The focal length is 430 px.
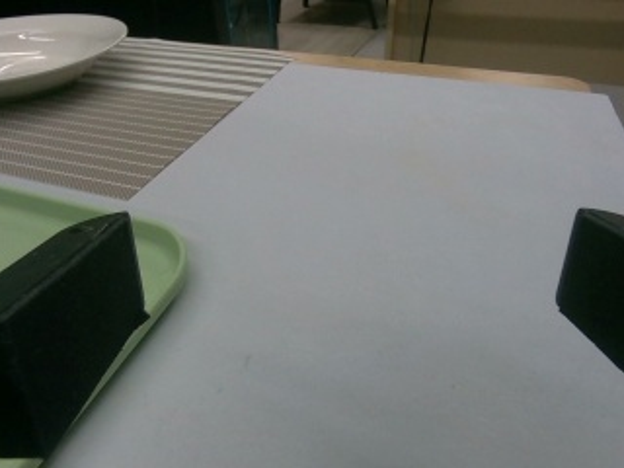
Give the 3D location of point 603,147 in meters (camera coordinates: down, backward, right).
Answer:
(-0.060, -0.288, 0.202)

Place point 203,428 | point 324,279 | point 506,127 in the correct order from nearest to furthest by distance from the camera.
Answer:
point 203,428, point 324,279, point 506,127

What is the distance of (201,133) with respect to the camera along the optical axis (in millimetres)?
320

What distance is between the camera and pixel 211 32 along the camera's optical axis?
148.7cm

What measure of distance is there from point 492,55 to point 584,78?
29.8 cm

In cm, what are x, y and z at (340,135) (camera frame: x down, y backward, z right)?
(-7.3, -31.3, 2.1)

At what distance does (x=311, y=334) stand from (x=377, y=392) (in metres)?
0.037

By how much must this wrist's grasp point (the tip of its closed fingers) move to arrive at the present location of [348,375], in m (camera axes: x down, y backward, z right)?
(0.047, -0.049, 0.003)

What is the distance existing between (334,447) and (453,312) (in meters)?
0.077

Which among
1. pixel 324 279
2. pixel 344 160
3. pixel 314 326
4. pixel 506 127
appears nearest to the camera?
pixel 314 326

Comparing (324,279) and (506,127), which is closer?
(324,279)

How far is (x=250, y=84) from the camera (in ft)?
1.294

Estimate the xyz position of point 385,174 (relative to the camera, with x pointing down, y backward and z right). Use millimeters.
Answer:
(-38, -269, 47)

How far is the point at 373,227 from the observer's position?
0.752 feet

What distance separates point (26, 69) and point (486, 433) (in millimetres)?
505

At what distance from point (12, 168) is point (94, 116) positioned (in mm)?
83

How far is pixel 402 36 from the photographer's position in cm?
143.1

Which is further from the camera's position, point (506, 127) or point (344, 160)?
point (506, 127)

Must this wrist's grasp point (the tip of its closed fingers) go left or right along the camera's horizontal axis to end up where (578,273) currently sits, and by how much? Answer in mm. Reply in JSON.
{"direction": "right", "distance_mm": 42}

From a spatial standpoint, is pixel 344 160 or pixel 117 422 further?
pixel 344 160

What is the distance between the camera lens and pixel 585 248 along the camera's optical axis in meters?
0.081

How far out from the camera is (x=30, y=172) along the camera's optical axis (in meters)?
0.282

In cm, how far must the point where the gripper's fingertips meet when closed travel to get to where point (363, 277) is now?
9.0

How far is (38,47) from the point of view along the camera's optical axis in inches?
17.76

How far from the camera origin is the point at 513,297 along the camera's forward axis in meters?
0.187

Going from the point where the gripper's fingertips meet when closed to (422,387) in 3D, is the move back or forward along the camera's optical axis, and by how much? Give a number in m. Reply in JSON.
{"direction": "forward", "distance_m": 0.044}

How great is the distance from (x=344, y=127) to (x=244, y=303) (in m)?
0.181
